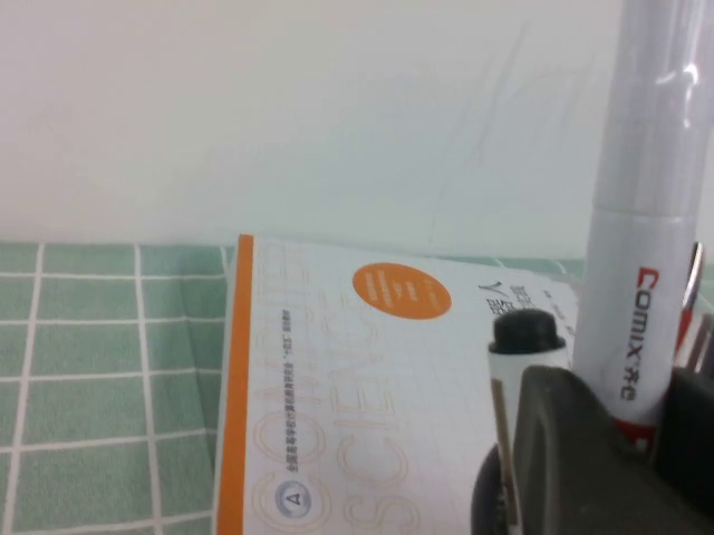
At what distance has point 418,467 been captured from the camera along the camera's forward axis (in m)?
0.258

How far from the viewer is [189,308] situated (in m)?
0.370

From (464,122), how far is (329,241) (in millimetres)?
112

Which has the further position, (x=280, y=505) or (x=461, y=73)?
(x=461, y=73)

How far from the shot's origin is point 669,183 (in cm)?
9.4

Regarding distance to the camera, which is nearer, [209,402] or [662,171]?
[662,171]

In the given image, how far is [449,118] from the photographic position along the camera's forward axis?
0.410 meters

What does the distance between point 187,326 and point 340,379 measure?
0.104 m

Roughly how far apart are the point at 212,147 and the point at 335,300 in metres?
0.117

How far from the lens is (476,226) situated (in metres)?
0.464

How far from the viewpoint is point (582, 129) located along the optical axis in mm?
442

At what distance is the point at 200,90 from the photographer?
363 mm

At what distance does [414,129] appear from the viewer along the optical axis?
40.8cm

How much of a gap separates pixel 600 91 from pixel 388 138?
0.140 metres

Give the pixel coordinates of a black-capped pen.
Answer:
[526,331]

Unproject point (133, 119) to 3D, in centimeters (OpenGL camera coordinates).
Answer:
(-11.6, 8.4, -36.3)

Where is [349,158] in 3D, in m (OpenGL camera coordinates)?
(0.000, 0.071, -0.408)
